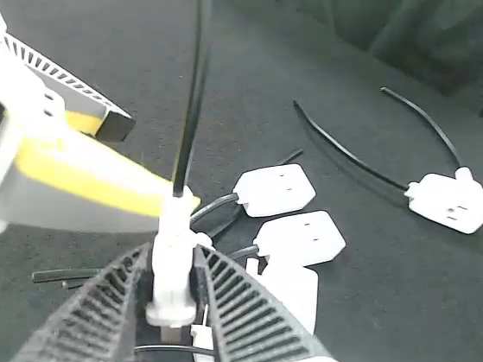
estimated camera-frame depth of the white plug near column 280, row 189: 27 cm
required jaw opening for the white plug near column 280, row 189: 3 cm
